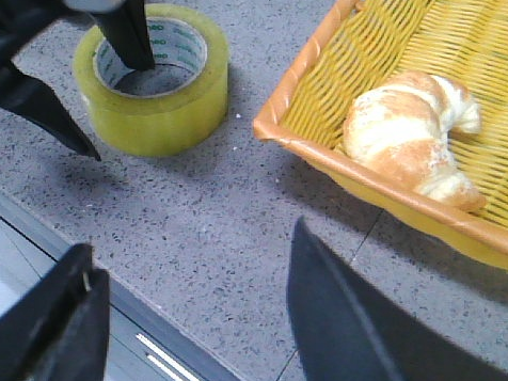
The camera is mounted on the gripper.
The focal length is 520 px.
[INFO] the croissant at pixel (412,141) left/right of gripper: right
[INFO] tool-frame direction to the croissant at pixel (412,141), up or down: down
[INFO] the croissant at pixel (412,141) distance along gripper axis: 6.9 inches
